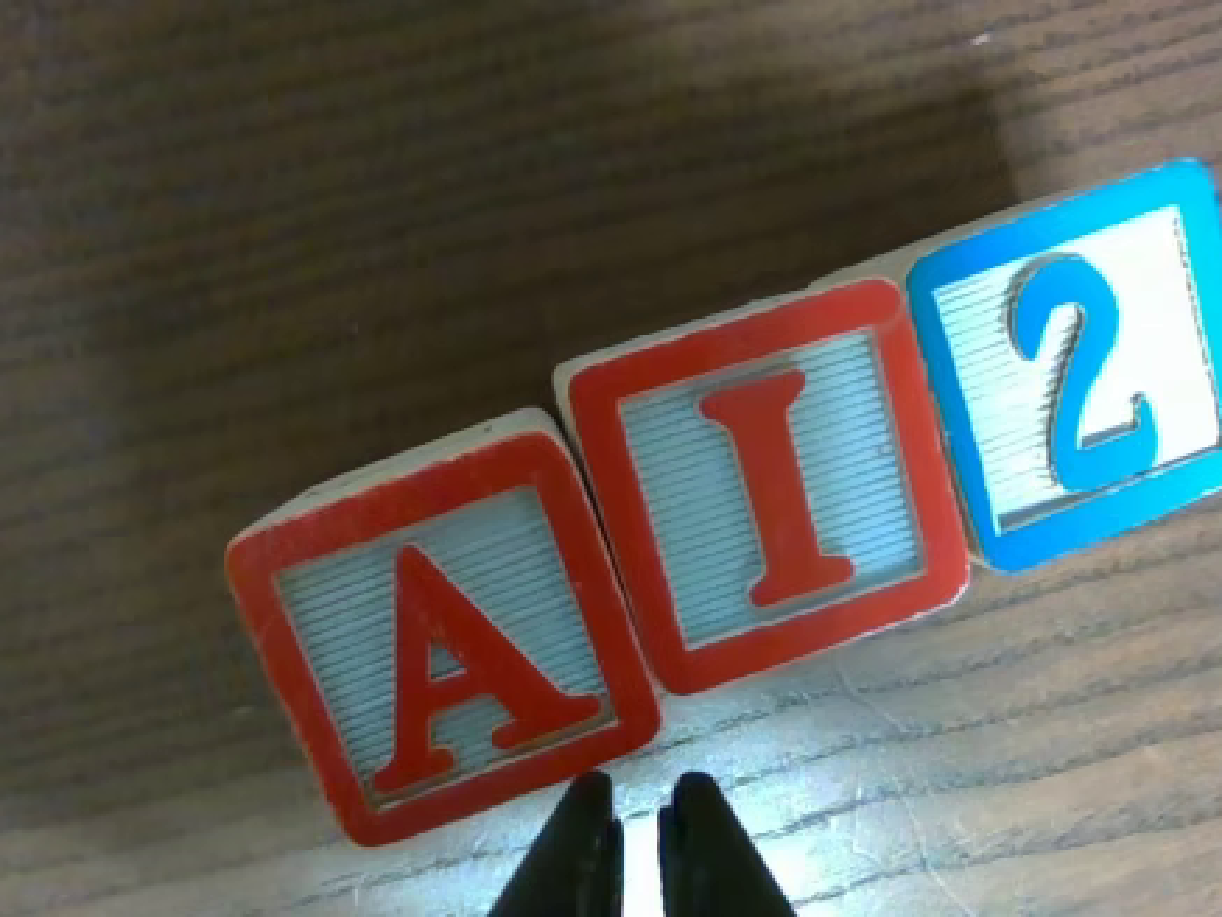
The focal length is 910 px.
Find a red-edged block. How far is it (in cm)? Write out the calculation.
Location: (753, 417)
Edges: (720, 316), (826, 646)
Size in the image = √((826 - 720)² + (646 - 316)²) = 347 px
Physical size ≈ 3.0 cm
Depth = focal length · physical size / size in the image = 910 · 3.0 / 347 = 7.9 cm
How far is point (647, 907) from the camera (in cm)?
11.6
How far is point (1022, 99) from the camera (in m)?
0.106
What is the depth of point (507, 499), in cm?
7.5
